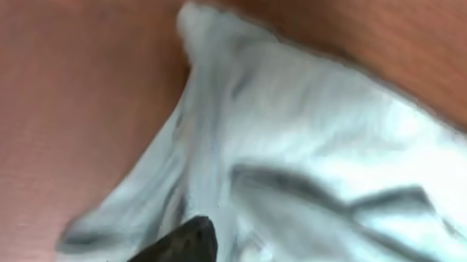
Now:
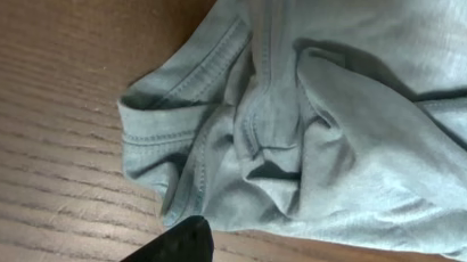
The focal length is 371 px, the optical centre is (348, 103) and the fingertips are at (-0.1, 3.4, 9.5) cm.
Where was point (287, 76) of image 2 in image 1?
[223, 201]
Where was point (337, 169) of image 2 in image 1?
out of view
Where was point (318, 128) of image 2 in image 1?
[250, 253]
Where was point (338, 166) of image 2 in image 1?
out of view
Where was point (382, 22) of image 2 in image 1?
[307, 144]
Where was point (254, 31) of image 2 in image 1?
[189, 164]
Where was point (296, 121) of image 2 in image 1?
[233, 242]
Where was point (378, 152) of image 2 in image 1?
out of view
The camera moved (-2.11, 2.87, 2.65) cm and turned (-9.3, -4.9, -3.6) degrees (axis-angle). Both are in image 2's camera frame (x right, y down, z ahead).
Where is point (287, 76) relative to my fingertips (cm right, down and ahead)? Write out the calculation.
Same point in image 1: (223, 201)
Lens distortion: small
With the camera's turn undone = (223, 201) rotated by (9.3, 4.9, 3.6) degrees = (257, 131)
Parallax in y = 131 − 76 = 55 px
Pixels from centre = 131 − 103 = 28 px
Depth = (focal length × move down − pixels from centre × move ahead) / parallax = (371 × 2.87 − 28 × 2.65) / 55 = (1064.77 − 74.2) / 55 = 990.57 / 55 = 18.0 cm
Right of the camera = (x − centre x) × depth / focal length = (287 − 348) × 18.0 / 371 = -3.0 cm
Down from the camera = (y − centre y) × depth / focal length = (76 − 103) × 18.0 / 371 = -1.3 cm
Offset = (right, down, depth) − fingertips = (-3.0, -1.3, 18.0) − (-0.1, 3.4, 9.5) = (-2.9, -4.7, 8.5) cm
Between the fingers? no
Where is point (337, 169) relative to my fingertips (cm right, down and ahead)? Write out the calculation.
Same point in image 1: out of view, so can't triangulate
Estimated depth ≈ 18.2 cm
Right of the camera = (x − centre x) × depth / focal length = (337 − 348) × 18.2 / 371 = -0.5 cm
Down from the camera = (y − centre y) × depth / focal length = (169 − 103) × 18.2 / 371 = 3.2 cm
Offset = (right, down, depth) − fingertips = (-0.5, 3.2, 18.2) − (-0.1, 3.4, 9.5) = (-0.4, -0.2, 8.7) cm
Between the fingers? no
